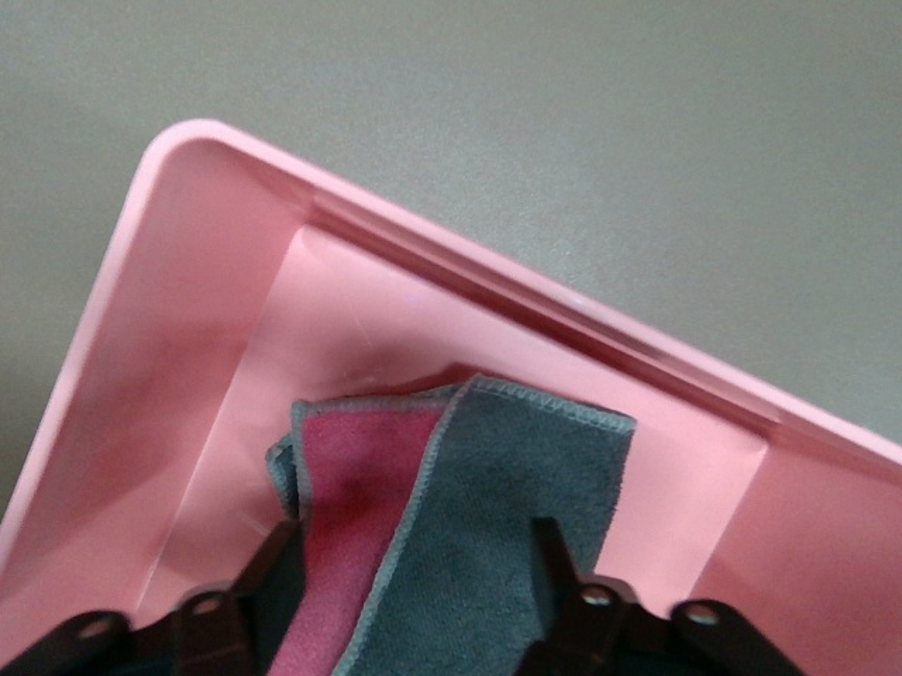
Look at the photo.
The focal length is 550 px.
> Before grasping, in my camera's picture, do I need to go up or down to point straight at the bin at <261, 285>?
up
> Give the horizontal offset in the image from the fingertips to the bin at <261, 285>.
6.1 cm to the left
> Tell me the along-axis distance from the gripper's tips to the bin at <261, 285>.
4.9 cm
